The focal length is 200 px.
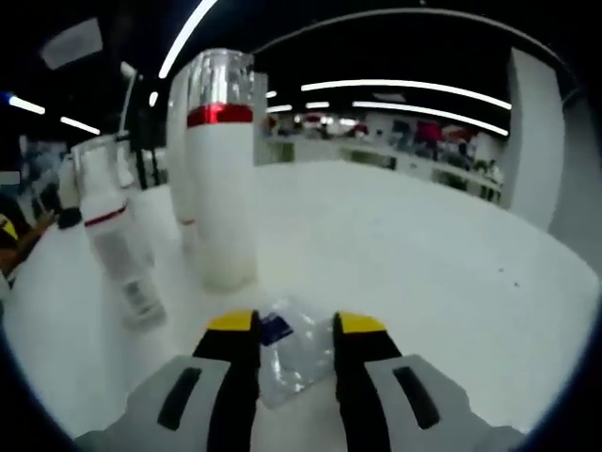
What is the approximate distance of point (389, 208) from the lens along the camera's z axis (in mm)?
365

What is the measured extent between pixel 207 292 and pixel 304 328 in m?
0.088

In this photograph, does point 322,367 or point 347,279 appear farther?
point 347,279

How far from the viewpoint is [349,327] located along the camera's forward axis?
0.089 m

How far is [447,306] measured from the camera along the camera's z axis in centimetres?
13.7

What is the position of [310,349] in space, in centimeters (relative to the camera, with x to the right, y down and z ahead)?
(0.8, 7.9, 10.9)

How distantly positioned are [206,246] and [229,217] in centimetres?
2.9

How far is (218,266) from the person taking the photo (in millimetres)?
135

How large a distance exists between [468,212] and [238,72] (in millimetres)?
589

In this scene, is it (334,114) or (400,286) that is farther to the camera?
(334,114)

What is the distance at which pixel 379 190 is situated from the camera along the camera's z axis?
1.580ft

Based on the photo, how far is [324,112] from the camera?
13.881 ft

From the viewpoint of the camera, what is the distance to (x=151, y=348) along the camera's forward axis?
9.0cm

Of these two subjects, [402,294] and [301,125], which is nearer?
[402,294]

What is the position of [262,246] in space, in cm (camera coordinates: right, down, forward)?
(-4.1, 2.4, 22.6)

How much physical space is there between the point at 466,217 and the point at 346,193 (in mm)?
310

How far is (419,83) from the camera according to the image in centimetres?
283.7
